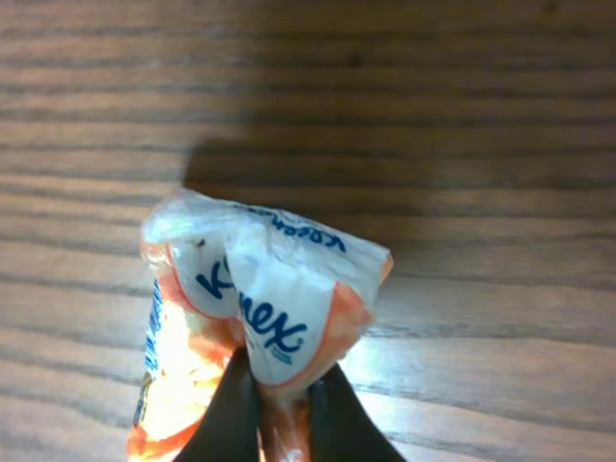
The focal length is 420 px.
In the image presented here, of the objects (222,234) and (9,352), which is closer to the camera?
(222,234)

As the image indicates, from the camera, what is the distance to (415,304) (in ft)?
0.35

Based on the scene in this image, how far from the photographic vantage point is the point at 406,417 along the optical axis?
116 mm

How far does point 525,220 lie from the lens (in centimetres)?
9.8

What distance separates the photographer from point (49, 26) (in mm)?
89

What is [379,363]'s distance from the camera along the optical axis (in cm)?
11.1

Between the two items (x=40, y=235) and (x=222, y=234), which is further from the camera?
(x=40, y=235)

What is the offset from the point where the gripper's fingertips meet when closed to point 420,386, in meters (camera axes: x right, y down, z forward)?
(0.038, 0.007, 0.018)

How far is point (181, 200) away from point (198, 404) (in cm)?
4.7

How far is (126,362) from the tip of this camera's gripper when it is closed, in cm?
4.9

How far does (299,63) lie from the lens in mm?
90

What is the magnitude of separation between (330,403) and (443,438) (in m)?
0.07

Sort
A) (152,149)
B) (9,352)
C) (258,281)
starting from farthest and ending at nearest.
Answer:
(9,352) → (152,149) → (258,281)

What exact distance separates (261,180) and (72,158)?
1.88 inches

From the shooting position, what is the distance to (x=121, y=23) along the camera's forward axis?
3.49 inches

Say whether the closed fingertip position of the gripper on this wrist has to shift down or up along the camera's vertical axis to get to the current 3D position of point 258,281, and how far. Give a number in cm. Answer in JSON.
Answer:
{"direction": "up", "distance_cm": 2.5}

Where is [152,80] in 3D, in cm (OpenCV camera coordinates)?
(-3.6, -3.4, 9.2)

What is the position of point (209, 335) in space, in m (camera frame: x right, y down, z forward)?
(-0.022, 0.023, 0.090)

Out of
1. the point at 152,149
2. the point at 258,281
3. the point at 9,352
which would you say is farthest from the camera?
the point at 9,352

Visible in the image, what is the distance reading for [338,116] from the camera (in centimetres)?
9.3

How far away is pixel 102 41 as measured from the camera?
90mm

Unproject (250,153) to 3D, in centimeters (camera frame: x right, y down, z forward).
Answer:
(-1.3, -1.8, 9.6)

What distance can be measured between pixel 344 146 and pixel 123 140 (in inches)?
2.07

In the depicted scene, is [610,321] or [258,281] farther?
[610,321]

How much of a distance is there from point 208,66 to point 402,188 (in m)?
0.05

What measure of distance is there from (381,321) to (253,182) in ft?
0.16

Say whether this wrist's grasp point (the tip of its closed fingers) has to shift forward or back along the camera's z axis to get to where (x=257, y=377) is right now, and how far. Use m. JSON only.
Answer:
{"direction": "back", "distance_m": 0.018}
